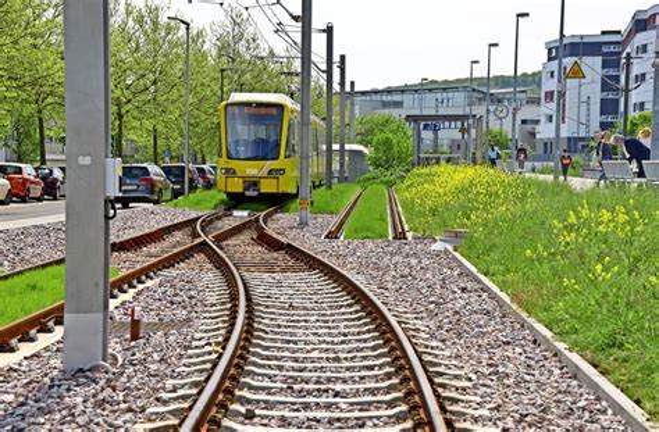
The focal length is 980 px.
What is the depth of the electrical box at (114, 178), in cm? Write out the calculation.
Edges: (114, 157), (113, 199)
True size ≈ 32.5 cm
Size in the image = √((114 − 113)² + (199 − 157)²) = 42 px
Depth = focal length × true size ÷ size in the image = 980 × 32.5 ÷ 42 = 758.3 cm
